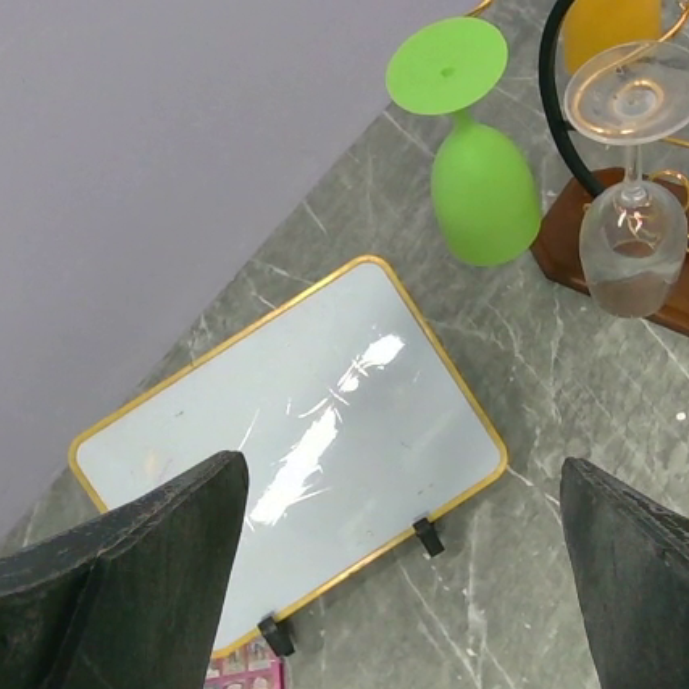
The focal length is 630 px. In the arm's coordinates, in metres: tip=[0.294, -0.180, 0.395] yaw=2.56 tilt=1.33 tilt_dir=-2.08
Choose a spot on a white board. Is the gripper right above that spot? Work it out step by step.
White board: at (362, 431)
Spot straight below the gripper: (559, 626)
Offset right in the picture ≈ -0.136 m
Offset up in the picture ≈ 0.143 m
Picture right, in the arm's axes = (cos(yaw), sin(yaw)) = (cos(2.56), sin(2.56)) = (-0.836, 0.549)
Picture up, in the arm's axes = (-sin(yaw), cos(yaw)) = (-0.549, -0.836)
Move = offset right × picture right + offset up × picture up = -0.136 × (-0.836, 0.549) + 0.143 × (-0.549, -0.836) = (0.035, -0.194) m
New position = tip + move = (0.294, -0.180) + (0.035, -0.194) = (0.329, -0.374) m
Distance to move = √(0.035² + (-0.194)²) = 0.197 m
Lined up (within 0.02 m)? 0.197 ≥ 0.02, so no
